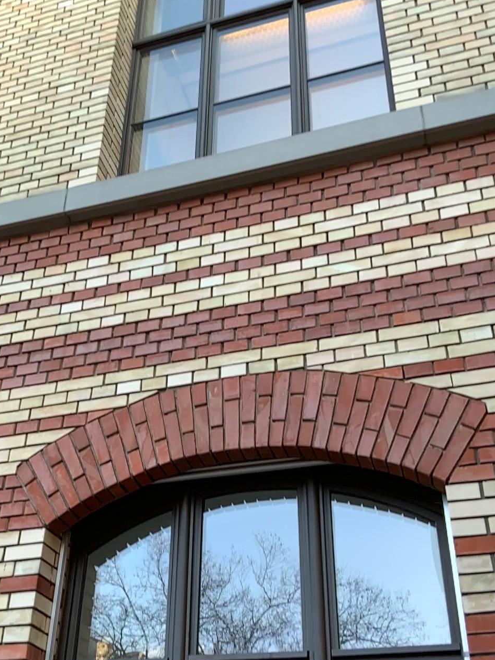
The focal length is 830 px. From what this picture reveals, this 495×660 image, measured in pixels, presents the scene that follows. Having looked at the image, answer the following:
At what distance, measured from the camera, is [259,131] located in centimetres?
498

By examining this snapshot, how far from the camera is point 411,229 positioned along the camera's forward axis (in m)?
3.97

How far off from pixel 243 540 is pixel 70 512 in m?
1.30

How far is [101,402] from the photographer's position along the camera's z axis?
387cm

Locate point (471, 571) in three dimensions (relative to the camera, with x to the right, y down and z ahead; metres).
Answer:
(0.81, 0.88, 3.05)

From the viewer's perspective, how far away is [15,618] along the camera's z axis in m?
3.33

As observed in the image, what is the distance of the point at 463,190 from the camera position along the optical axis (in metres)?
4.02

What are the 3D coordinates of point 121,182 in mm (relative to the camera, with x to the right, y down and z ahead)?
(-698, -812, 4636)

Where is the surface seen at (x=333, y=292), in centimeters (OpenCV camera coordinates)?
(39, -17, 387)

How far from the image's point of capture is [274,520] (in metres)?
4.63

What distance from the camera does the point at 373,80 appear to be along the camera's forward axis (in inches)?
187

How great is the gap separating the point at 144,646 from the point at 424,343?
6.54 ft

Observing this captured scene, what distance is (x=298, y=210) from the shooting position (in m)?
4.23

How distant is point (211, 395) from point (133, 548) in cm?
95

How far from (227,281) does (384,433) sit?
1166mm

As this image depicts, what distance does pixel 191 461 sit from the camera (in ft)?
11.7

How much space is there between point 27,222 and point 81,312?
81 cm

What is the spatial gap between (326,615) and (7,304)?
7.73ft
